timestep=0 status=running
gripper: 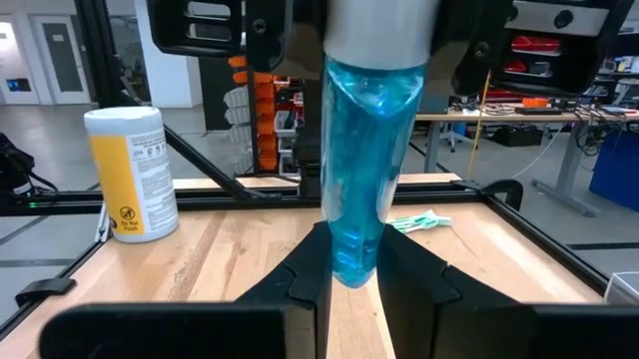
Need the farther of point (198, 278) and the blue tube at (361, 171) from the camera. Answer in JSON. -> {"value": "point (198, 278)"}
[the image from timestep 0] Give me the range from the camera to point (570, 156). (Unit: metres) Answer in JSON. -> {"value_m": 2.66}
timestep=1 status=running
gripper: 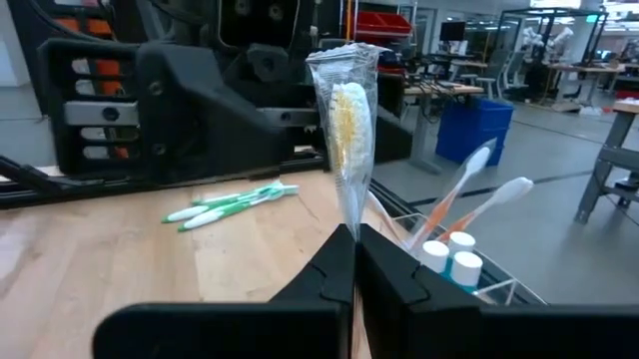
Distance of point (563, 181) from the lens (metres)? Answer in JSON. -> {"value_m": 2.79}
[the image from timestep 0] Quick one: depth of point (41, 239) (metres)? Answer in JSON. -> {"value_m": 2.12}
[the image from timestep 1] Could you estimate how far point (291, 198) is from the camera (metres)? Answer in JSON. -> {"value_m": 0.57}
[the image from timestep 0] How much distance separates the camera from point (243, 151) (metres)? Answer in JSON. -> {"value_m": 2.78}
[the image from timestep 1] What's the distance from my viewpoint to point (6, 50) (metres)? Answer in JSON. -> {"value_m": 4.25}
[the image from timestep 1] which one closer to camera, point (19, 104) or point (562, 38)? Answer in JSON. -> {"value": "point (19, 104)"}
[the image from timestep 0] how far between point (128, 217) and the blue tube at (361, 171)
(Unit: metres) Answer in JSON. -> {"value_m": 0.55}
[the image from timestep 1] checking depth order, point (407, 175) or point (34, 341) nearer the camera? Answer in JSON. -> {"value": "point (34, 341)"}
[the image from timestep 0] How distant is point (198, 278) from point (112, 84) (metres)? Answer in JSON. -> {"value_m": 0.38}
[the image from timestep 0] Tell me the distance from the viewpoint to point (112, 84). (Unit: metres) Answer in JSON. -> {"value_m": 0.56}
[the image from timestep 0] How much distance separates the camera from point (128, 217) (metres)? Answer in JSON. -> {"value_m": 0.52}
